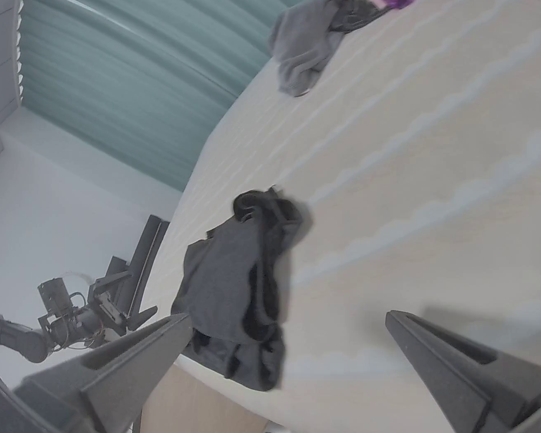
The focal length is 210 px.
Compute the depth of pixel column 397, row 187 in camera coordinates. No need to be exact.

14 centimetres.

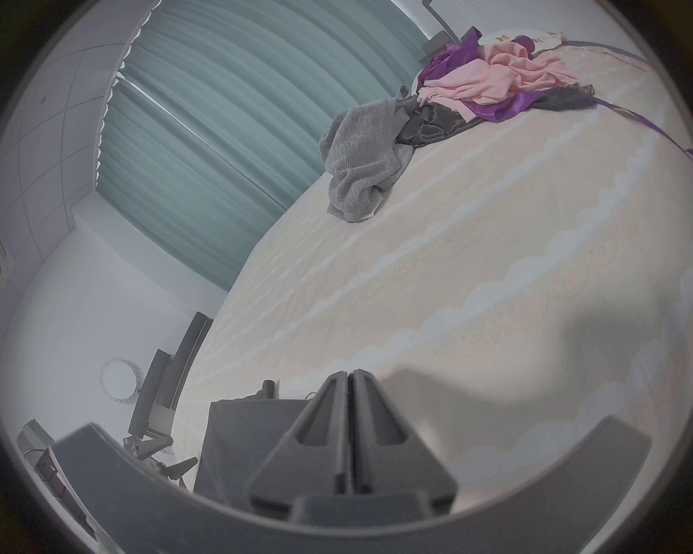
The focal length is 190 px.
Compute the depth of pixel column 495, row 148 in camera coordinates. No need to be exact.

14 centimetres.

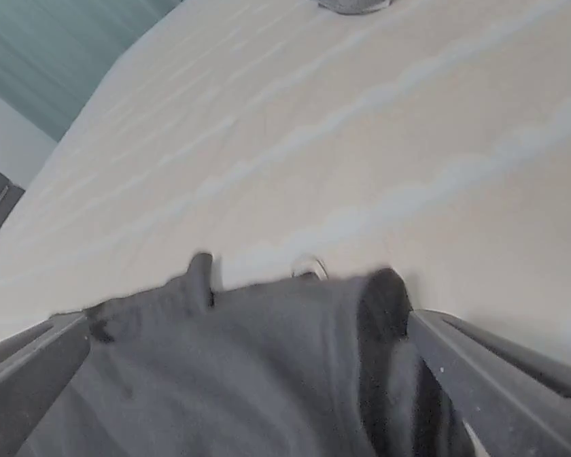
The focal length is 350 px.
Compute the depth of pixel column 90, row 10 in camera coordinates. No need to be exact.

139 centimetres.

